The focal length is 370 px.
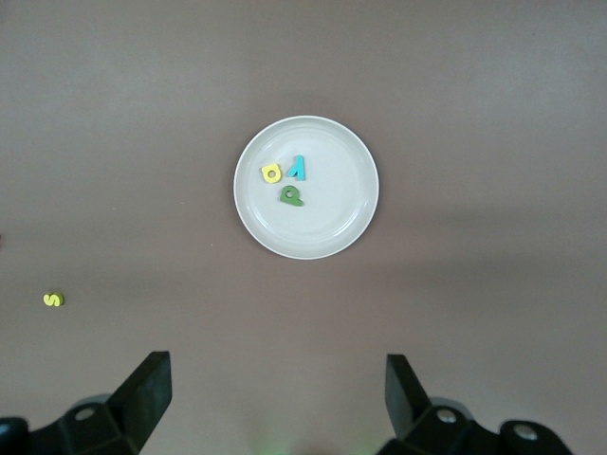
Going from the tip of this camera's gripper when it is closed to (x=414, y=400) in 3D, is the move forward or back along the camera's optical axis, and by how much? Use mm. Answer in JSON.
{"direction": "back", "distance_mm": 49}

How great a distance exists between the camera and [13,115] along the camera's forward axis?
0.504 m

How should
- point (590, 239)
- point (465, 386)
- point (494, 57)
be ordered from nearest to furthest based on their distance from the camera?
1. point (494, 57)
2. point (590, 239)
3. point (465, 386)

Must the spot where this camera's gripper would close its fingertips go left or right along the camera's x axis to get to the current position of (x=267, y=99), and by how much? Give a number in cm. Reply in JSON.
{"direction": "left", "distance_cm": 4.1}

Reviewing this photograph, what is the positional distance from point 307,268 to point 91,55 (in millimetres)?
416

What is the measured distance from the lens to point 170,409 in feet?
2.038

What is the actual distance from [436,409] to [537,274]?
54.1cm

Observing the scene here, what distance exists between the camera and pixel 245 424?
24.66 inches

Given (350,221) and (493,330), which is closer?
(350,221)

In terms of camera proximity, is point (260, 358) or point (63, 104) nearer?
point (63, 104)

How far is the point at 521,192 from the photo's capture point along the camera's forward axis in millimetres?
522

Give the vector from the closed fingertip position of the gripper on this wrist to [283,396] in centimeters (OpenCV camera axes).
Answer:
(-2.7, 22.1, 44.7)

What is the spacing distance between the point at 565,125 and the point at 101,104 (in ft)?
2.099

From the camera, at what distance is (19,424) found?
21.22 inches

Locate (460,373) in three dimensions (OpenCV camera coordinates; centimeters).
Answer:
(25.2, 23.5, 59.4)

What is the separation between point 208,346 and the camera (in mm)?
590

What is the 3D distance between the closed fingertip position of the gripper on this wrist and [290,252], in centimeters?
37.2

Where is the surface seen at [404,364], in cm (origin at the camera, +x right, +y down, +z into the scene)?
(3.6, 5.0, 13.5)

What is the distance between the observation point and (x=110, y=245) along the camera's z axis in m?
0.550

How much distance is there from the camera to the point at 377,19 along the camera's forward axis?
0.470 metres

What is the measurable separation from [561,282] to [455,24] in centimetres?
40.7

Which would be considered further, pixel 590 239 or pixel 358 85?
pixel 590 239

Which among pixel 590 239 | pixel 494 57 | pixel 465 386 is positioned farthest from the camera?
pixel 465 386

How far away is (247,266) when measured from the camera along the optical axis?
0.556 m

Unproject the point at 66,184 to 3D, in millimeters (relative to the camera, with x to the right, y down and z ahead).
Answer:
(-346, -65, 527)

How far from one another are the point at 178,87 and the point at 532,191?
0.516 meters

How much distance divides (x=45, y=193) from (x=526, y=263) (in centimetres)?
72.0
